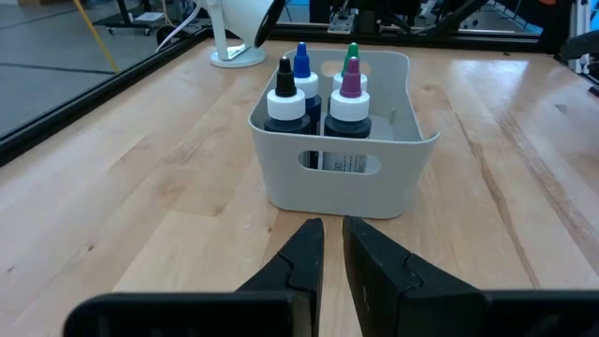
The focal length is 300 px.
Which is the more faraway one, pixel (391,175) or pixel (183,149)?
Pixel (183,149) is farther.
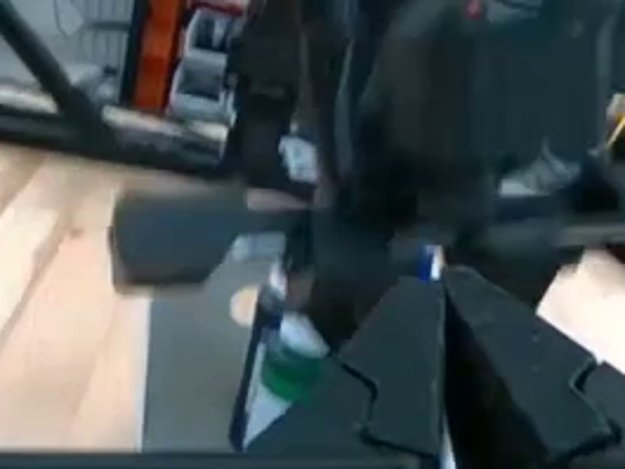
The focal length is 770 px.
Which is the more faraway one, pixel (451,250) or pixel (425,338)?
Pixel (451,250) is farther.
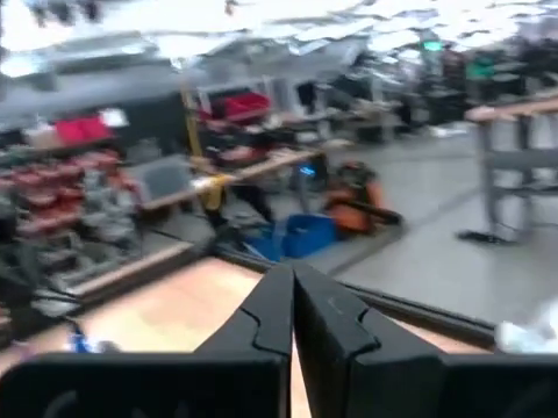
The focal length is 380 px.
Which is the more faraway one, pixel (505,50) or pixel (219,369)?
Pixel (505,50) is farther.
